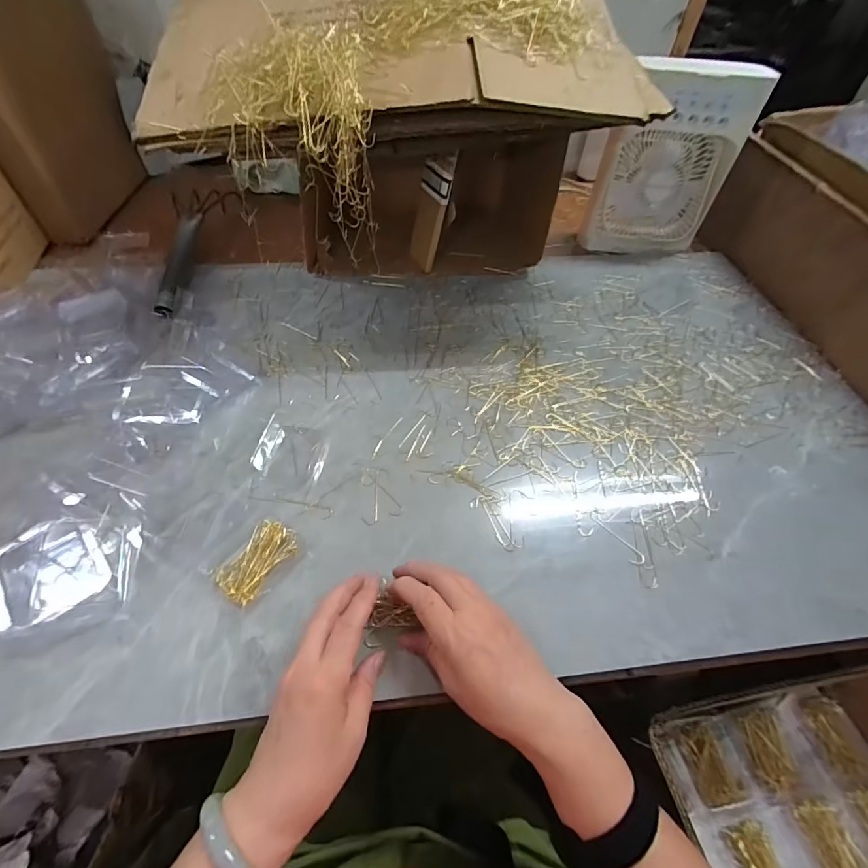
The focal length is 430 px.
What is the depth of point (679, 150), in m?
0.638
